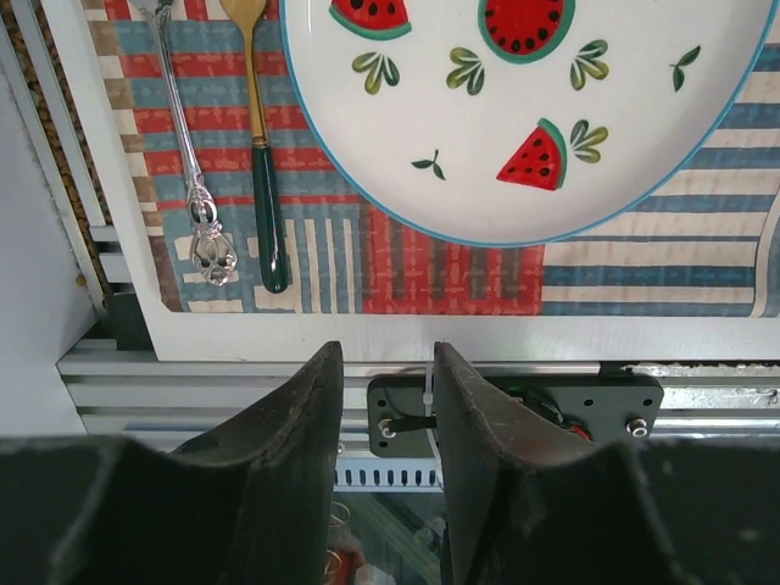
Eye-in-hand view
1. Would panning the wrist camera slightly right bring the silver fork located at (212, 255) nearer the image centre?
no
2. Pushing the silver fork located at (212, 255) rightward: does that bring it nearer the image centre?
yes
